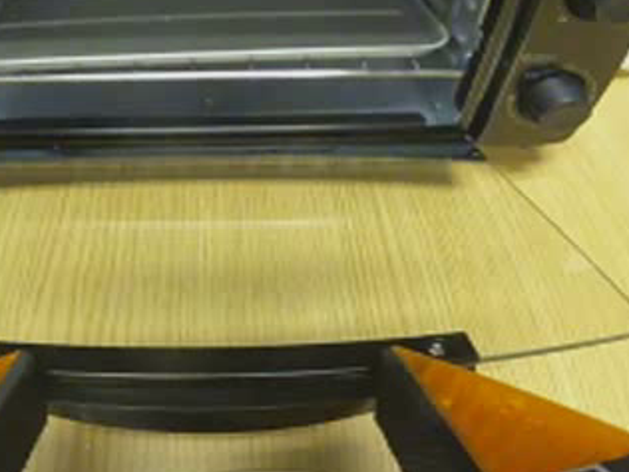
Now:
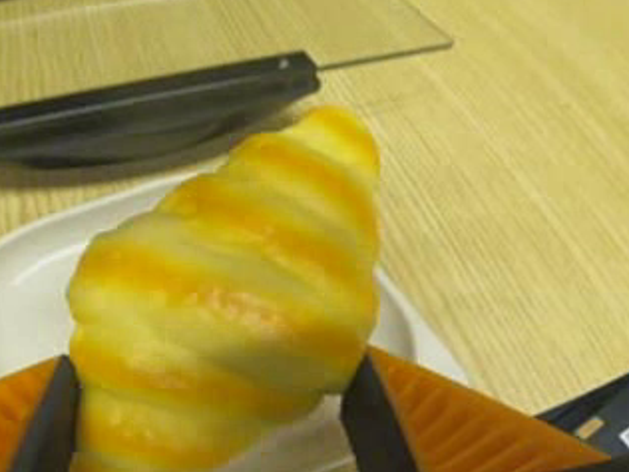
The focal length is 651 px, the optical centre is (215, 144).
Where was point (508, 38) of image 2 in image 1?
out of view
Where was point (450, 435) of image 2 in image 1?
on the gripper
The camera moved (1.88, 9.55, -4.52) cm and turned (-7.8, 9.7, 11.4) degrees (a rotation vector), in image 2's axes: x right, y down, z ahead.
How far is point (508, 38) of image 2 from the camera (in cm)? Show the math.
In image 1: out of view, so can't triangulate
Depth by eye ≈ 34.4 cm
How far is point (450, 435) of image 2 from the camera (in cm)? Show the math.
In image 1: it moves with the camera, so can't triangulate
Depth by eye ≈ 9.9 cm
